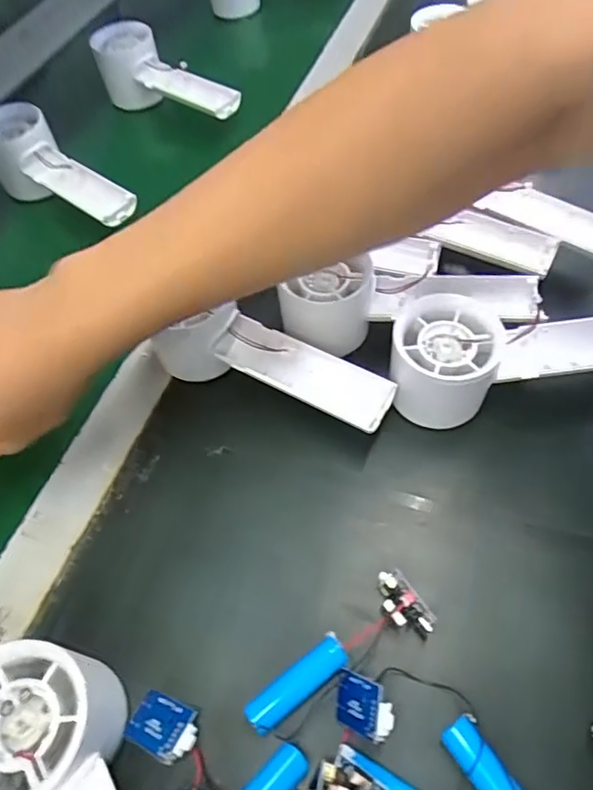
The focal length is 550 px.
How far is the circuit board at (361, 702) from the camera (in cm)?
23.4
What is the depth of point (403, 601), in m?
0.253
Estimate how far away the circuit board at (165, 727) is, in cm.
24.0
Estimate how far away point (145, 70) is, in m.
0.485
